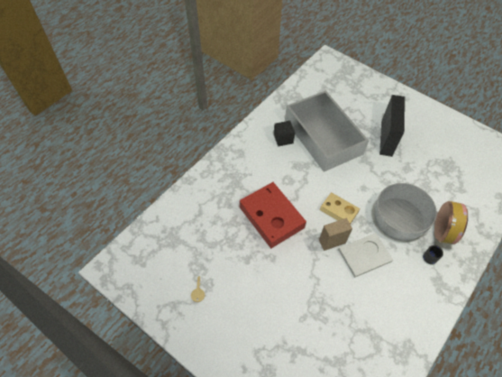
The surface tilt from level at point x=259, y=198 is 0°.
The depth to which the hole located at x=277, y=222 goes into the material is 1.3 centimetres.
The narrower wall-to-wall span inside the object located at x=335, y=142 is 10.1 centimetres.
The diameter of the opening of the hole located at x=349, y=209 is 2.2 centimetres.
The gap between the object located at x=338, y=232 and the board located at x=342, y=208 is 2.3 centimetres.
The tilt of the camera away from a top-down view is 34°.
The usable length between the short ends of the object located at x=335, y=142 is 16.8 centimetres.
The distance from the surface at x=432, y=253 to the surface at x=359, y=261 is 15.6 centimetres.
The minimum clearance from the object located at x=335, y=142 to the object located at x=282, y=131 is 1.0 centimetres.
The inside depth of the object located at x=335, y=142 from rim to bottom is 4.4 centimetres.
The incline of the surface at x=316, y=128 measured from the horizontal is 0°.
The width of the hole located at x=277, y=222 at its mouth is 2.8 centimetres.
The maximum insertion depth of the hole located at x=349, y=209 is 1.3 centimetres.
